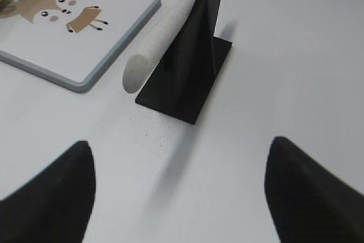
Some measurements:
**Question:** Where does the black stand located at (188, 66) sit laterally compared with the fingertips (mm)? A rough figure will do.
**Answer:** right 12

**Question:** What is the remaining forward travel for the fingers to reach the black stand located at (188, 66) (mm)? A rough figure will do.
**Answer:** 274

